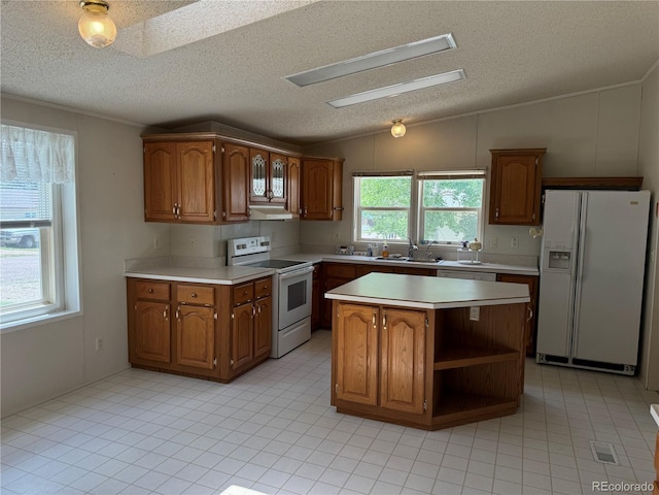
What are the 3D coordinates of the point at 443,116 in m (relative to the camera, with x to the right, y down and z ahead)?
(1.36, -1.57, 5.16)

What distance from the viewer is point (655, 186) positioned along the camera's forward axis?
12.7 feet

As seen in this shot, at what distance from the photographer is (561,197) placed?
4168 millimetres

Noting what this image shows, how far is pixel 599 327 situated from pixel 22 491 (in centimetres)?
461

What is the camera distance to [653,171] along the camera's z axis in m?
3.95

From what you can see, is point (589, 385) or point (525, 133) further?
point (525, 133)

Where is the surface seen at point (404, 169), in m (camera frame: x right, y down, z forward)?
(0.95, -0.99, 5.48)

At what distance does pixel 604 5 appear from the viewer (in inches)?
103

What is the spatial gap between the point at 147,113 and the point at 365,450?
3173mm

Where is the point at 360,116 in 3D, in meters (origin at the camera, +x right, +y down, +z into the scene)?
(0.34, -1.44, 4.71)

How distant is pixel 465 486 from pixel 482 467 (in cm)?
24

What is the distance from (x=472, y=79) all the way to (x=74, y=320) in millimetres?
3962

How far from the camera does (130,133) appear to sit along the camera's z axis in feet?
12.8

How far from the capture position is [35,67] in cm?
258

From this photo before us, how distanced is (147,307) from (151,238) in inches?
27.4

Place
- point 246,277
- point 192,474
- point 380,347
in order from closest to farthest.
point 192,474
point 380,347
point 246,277

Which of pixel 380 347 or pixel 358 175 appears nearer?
pixel 380 347

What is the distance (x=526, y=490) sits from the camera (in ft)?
7.59

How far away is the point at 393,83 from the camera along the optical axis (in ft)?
12.1

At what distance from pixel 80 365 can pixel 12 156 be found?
1715mm

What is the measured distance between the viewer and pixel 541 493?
2291mm

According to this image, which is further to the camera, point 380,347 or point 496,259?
point 496,259

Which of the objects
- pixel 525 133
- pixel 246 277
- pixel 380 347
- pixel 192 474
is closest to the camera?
pixel 192 474
